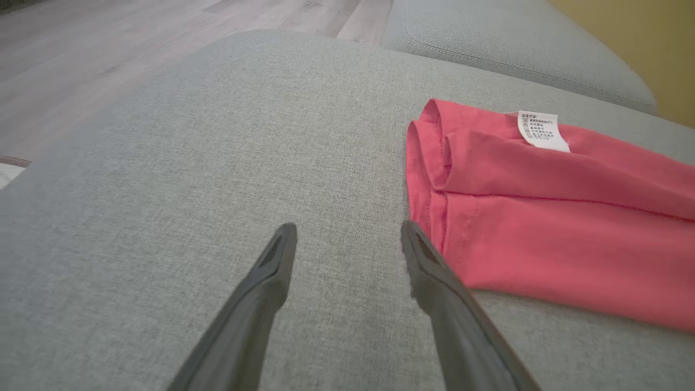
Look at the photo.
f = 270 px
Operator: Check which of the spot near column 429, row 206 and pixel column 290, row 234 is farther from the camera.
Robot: spot near column 429, row 206
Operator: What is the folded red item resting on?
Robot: A grey upholstered surface.
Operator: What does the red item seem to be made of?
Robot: It seems to be made of soft fabric.
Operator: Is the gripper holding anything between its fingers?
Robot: No, nothing.
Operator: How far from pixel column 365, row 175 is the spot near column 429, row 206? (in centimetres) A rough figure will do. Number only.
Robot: 4
